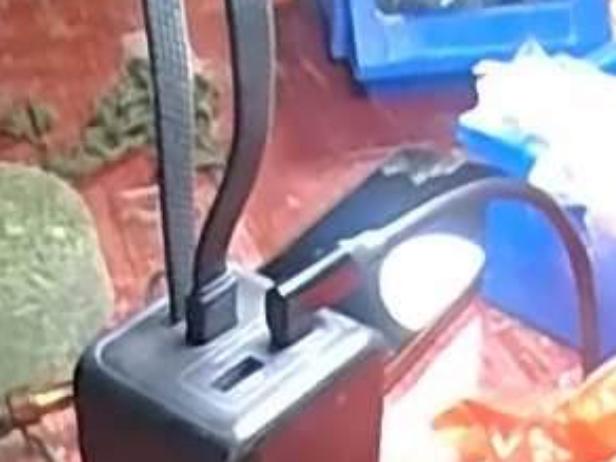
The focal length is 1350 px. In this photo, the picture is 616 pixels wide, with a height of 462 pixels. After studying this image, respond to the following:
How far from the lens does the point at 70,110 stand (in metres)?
0.685

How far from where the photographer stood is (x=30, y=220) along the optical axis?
506 mm

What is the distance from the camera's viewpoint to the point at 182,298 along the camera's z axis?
294 mm

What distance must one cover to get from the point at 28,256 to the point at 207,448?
0.759 feet

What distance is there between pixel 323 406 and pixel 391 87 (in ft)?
1.373

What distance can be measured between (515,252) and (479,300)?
0.089ft

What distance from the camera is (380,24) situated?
681mm

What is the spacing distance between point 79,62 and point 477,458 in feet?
1.311

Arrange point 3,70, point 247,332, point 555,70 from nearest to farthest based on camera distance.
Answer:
point 247,332, point 555,70, point 3,70

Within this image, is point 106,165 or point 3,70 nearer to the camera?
point 106,165

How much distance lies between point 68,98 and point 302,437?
0.452 m

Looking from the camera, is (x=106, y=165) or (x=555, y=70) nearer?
(x=555, y=70)

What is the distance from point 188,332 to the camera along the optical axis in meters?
0.293

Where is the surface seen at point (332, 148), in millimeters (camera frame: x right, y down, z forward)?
(12, -40, 673)

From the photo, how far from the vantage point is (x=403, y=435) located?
0.503 meters

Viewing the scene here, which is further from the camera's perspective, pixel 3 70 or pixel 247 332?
pixel 3 70

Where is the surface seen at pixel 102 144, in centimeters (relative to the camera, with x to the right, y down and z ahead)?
(-10.0, -4.2, 65.5)

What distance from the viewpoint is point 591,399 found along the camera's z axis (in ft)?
1.260

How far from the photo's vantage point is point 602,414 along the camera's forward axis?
1.254 ft

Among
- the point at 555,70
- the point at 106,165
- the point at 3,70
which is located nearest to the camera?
the point at 555,70

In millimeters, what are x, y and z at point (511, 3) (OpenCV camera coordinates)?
(103, -115, 706)

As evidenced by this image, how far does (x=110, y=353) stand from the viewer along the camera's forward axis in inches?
11.31

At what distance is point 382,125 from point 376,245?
37.6 cm
